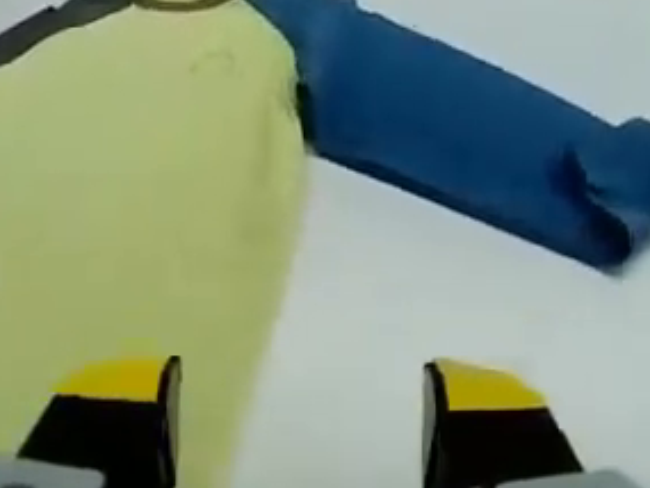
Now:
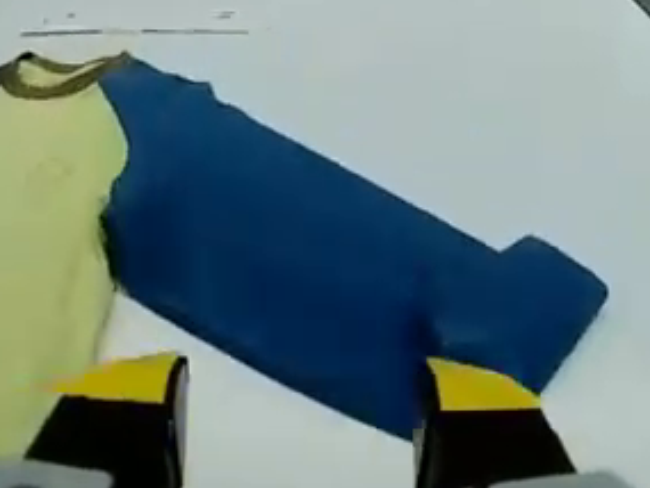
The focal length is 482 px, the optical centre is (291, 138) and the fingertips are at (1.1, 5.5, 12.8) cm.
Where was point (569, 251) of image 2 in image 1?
out of view
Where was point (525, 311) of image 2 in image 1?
[643, 171]
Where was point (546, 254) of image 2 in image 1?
out of view
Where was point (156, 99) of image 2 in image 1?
[305, 7]
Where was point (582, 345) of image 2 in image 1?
out of view
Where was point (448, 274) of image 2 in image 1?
[581, 143]
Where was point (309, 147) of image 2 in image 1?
[454, 46]
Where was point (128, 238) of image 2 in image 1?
[320, 106]
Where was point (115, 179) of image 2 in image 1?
[294, 62]
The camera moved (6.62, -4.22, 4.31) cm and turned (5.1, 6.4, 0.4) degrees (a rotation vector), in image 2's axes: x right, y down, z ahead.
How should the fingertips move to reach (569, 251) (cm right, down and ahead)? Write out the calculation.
In image 1: out of view, so can't triangulate
Depth by eye ≈ 21.5 cm
Right of the camera ≈ 14.4 cm
Down from the camera ≈ 5.9 cm
Offset = (right, down, depth) - fingertips = (14.4, 5.9, 21.5) - (1.1, 5.5, 12.8) = (13.3, 0.4, 8.7) cm
Between the fingers? no
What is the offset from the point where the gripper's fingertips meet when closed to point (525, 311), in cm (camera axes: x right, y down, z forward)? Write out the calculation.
In image 1: (643, 171)
Lens distortion: too large to triangulate
Depth by eye ≈ 18.2 cm
Right of the camera ≈ 10.2 cm
Down from the camera ≈ 7.5 cm
Offset = (right, down, depth) - fingertips = (10.2, 7.5, 18.2) - (1.1, 5.5, 12.8) = (9.1, 2.0, 5.4) cm
Between the fingers? no
